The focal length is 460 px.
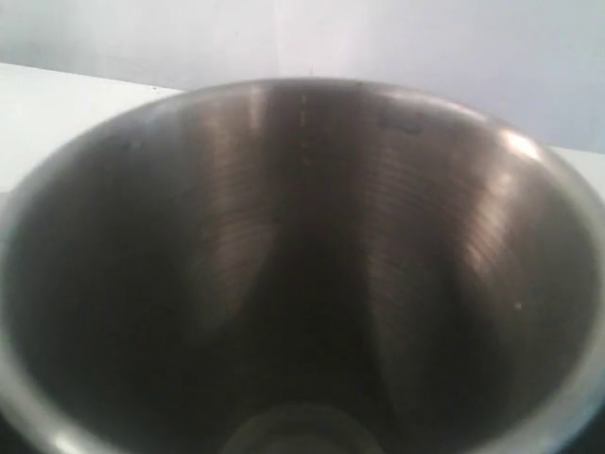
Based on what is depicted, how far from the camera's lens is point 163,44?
426 millimetres

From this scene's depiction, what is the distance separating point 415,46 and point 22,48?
0.382 m

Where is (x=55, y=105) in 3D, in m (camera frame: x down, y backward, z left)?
(-0.075, -0.349, 0.183)

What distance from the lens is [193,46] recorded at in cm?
41.9

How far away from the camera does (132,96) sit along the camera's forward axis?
0.357m

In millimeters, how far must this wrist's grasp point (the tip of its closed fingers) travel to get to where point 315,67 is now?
316

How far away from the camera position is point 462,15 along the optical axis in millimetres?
342

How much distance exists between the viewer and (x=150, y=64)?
1.446 ft

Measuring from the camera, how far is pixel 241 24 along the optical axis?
39.4 centimetres

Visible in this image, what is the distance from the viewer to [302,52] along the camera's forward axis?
0.393 m

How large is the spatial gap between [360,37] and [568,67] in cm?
15.4

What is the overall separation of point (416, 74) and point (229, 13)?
16.3 cm

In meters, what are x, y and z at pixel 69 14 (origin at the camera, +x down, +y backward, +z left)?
(-0.177, -0.434, 0.214)

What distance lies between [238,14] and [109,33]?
0.133 meters

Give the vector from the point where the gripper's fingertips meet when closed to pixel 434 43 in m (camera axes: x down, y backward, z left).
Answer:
(-0.158, -0.239, -0.100)

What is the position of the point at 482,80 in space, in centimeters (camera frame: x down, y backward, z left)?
(-9.8, -36.4, -14.1)

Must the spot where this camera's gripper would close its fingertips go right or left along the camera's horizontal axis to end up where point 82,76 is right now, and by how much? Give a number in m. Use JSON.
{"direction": "left", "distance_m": 0.184}

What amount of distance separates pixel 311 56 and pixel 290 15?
0.036 m

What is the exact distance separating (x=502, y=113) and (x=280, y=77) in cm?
18.7

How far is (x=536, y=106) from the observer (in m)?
0.363

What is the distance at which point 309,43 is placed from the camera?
387mm
